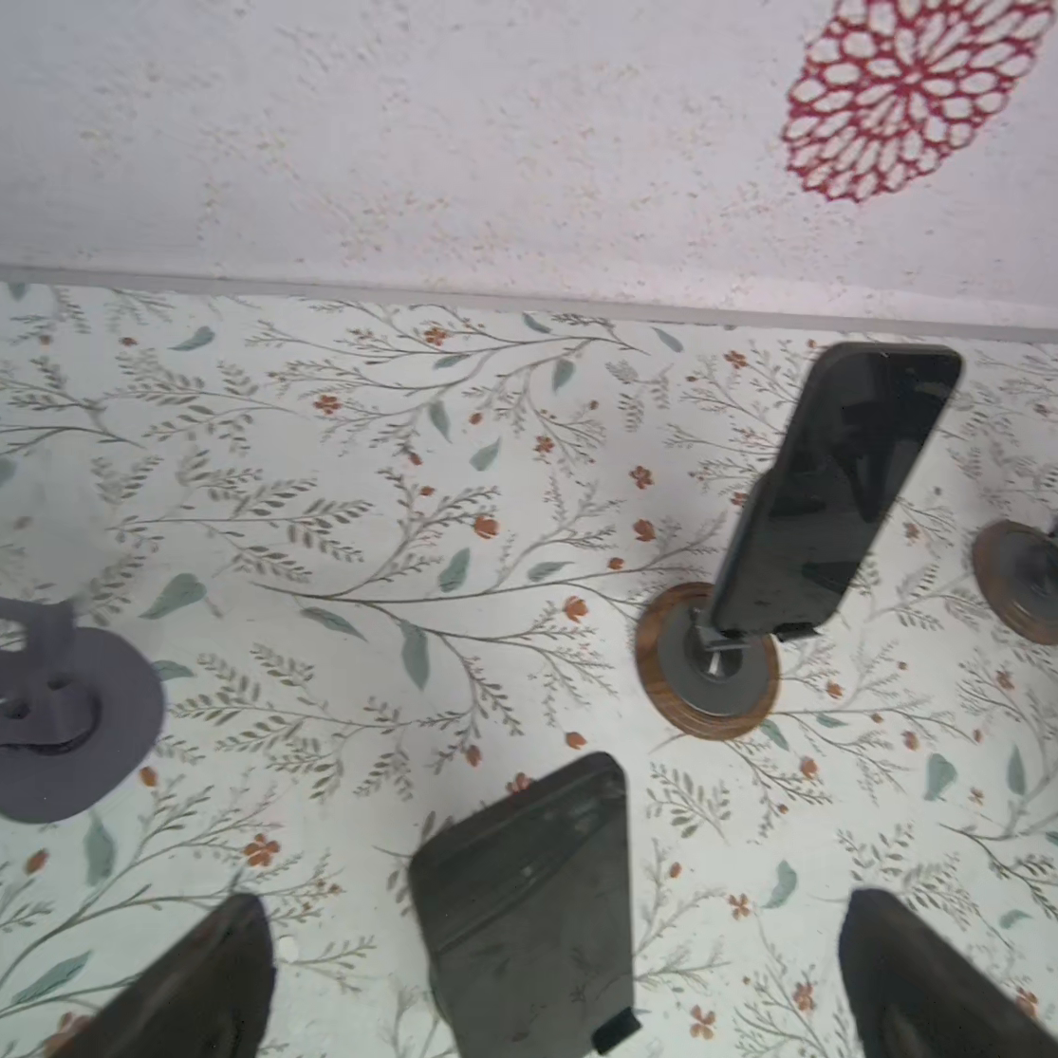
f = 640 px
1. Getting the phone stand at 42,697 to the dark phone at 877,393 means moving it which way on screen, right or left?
right
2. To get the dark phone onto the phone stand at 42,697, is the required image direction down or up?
down
